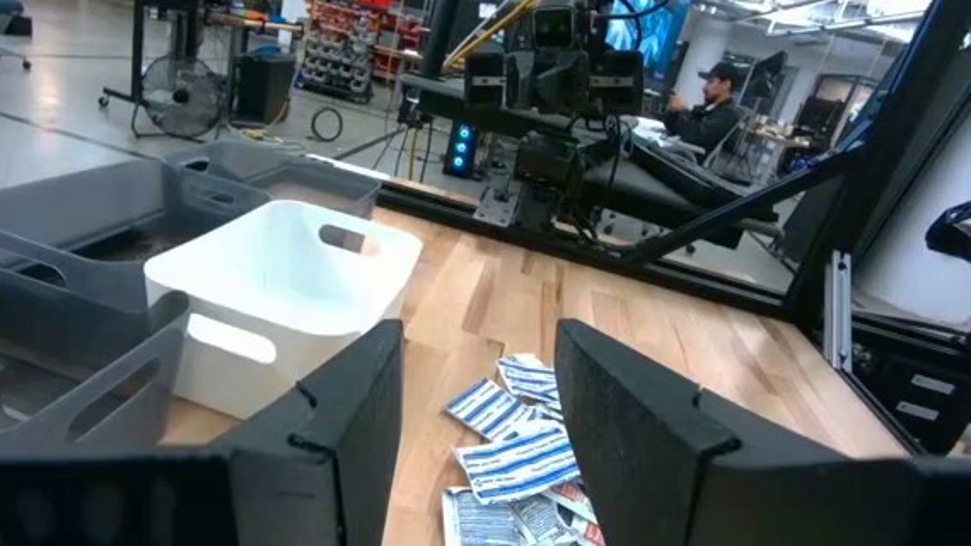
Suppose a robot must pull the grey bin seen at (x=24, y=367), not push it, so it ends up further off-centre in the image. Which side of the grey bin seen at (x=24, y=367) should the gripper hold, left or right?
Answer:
Left
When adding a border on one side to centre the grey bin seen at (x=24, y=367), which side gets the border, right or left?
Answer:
Left
